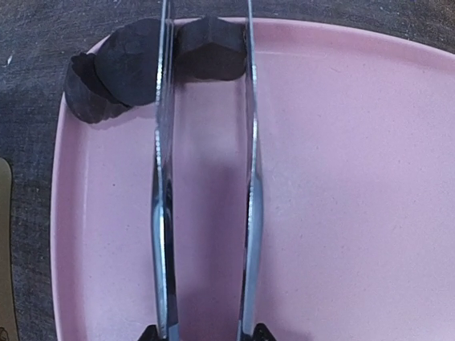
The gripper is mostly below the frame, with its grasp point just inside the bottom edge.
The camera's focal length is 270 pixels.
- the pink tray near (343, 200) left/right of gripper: Right
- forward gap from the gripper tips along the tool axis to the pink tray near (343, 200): 23 mm
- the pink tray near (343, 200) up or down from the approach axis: Up
